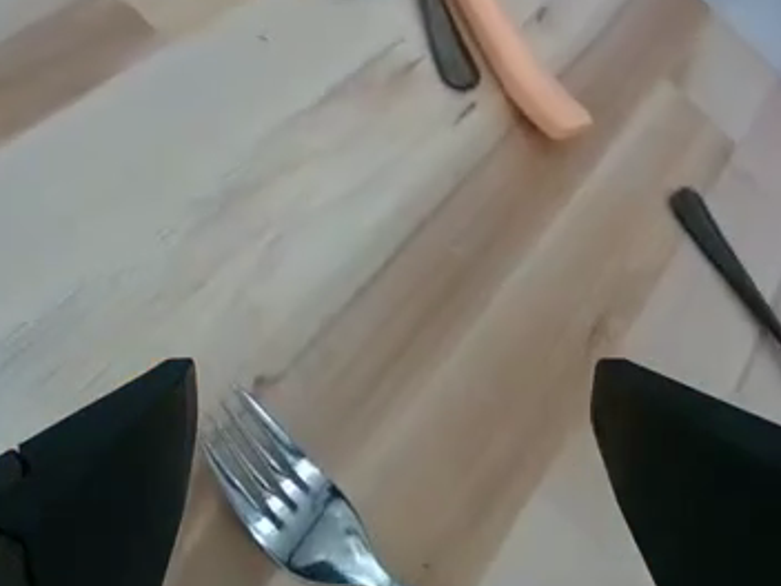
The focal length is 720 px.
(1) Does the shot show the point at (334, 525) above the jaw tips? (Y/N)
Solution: N.
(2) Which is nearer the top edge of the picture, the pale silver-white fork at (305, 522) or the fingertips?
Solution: The fingertips.
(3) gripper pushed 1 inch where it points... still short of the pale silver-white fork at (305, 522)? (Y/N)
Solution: Y.
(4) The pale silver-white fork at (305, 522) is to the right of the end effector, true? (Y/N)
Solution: N.
